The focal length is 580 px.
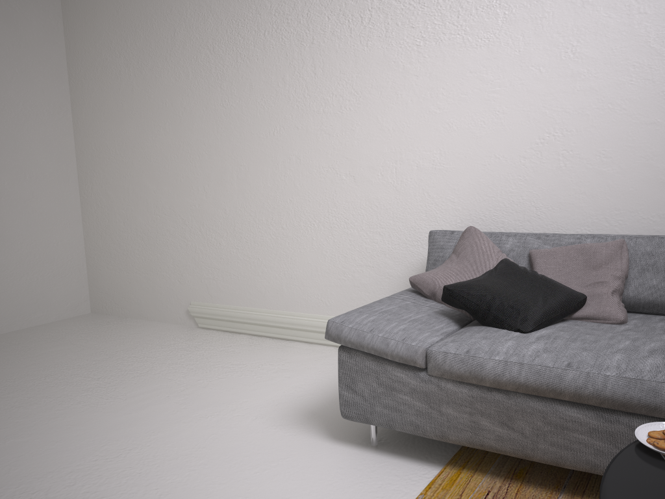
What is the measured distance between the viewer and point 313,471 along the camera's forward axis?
6.76ft

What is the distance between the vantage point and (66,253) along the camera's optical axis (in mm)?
4699

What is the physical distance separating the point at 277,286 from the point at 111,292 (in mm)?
1759

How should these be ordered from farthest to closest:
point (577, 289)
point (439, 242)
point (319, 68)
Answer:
1. point (319, 68)
2. point (439, 242)
3. point (577, 289)

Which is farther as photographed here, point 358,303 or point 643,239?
point 358,303

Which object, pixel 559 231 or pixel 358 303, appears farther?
pixel 358 303

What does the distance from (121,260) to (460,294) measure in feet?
10.8

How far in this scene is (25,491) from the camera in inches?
78.7

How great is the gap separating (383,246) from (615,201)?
1.25 meters

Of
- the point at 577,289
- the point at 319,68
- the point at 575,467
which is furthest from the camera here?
the point at 319,68

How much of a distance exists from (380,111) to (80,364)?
7.60ft

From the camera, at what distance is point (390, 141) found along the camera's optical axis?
3230mm

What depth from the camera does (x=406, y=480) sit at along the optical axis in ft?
6.47

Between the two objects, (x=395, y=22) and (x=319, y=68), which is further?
(x=319, y=68)

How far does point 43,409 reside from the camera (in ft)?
9.02

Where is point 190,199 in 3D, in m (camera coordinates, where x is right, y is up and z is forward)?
(-1.18, 0.36, 4.11)

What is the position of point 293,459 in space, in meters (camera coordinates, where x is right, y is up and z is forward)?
(-0.23, -0.78, 2.15)

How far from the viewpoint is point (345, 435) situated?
2336 mm

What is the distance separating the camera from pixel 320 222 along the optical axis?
355 cm

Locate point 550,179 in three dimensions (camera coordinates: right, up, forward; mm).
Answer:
(950, 344, 2806)

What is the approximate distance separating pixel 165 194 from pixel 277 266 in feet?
3.70

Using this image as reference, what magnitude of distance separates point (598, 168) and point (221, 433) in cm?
207

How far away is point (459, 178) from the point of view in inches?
120
